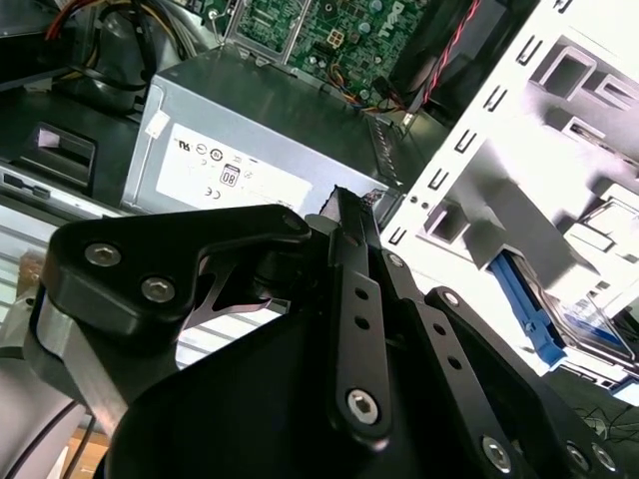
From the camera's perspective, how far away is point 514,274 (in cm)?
34.7

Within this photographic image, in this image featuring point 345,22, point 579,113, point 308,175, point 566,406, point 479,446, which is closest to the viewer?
point 479,446

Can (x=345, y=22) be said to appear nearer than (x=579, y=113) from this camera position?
Yes

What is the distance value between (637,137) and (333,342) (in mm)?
402

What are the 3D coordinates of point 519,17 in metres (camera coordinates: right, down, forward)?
(0.084, -0.092, 0.163)

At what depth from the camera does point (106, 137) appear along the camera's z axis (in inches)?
12.37

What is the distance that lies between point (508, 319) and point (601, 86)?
0.275 m

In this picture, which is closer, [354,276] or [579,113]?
[354,276]

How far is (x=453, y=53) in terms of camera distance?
6.98 inches

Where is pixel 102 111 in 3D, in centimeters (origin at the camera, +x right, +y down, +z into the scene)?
(-18.9, -11.0, 34.2)

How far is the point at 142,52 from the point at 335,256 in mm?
296

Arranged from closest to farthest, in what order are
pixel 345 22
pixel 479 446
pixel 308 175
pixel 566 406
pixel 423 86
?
pixel 479 446 < pixel 566 406 < pixel 423 86 < pixel 308 175 < pixel 345 22

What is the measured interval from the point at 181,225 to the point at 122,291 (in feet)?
0.088

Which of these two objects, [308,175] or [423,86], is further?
[308,175]

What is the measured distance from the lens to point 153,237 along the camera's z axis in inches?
3.34

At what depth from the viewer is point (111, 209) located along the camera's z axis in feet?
0.724

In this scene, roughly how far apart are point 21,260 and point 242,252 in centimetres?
46.3

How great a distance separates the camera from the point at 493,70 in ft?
0.551

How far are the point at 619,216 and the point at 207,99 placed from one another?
39.0 cm

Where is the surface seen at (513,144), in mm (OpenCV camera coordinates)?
(176, -84, 353)

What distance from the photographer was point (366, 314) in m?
0.085

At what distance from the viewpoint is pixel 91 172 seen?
0.721ft

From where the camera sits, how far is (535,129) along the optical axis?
345mm
